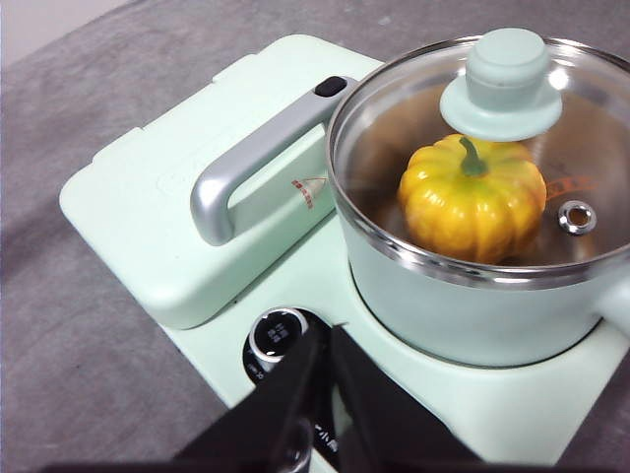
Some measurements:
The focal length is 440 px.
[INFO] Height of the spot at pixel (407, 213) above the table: 3.5 inches
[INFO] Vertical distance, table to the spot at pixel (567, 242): 3.2 inches
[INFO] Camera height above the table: 11.4 inches
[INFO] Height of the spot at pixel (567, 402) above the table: 2.2 inches
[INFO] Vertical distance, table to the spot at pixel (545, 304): 4.9 inches
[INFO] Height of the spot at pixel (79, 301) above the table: 0.0 inches
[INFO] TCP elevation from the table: 7.0 inches
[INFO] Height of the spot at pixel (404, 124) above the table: 4.6 inches
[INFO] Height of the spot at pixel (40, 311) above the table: 0.0 inches
